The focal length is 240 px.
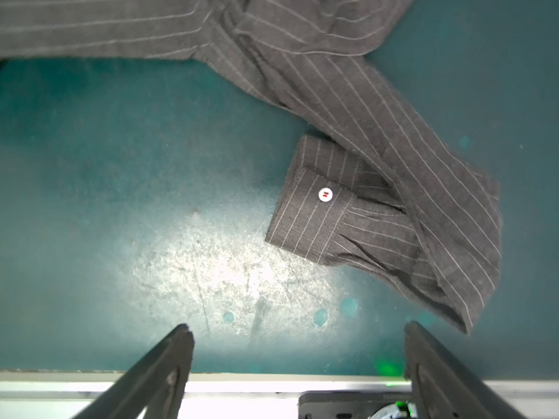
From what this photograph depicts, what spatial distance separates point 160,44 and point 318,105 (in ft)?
0.422

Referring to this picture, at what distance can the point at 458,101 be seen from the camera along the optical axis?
7.32 inches

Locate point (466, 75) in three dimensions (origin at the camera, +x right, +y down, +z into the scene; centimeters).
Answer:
(15.3, -10.3, 18.2)

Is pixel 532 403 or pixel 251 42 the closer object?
pixel 251 42

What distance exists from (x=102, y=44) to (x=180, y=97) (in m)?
0.065

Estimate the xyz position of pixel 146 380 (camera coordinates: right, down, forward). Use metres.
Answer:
(-0.037, 0.044, 0.068)

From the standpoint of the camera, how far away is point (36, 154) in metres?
0.202

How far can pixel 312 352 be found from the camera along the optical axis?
0.751 feet

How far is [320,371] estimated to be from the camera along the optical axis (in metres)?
0.232

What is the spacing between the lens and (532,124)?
0.618 ft

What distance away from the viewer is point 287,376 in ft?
0.769

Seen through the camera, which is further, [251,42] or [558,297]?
[558,297]

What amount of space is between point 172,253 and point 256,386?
0.148m

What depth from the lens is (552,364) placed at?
0.227m

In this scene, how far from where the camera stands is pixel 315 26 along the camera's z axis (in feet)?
0.557

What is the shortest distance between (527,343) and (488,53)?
0.258 m

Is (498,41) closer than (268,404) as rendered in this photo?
Yes

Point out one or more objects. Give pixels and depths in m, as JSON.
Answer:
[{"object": "cuff", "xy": [309, 220], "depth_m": 0.201}, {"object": "white button", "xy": [324, 194], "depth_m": 0.193}]
